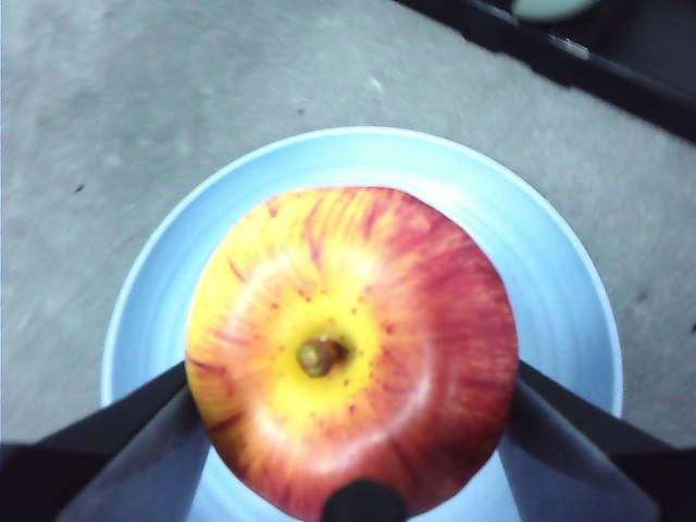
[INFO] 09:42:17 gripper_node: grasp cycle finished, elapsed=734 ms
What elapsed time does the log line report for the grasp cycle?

734 ms

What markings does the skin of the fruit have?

It has red streaks and small specks over yellow.

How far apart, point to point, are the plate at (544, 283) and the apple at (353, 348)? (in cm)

15 cm.

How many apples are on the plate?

There is one apple on the plate.

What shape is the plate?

Round.

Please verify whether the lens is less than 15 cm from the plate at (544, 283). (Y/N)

N.

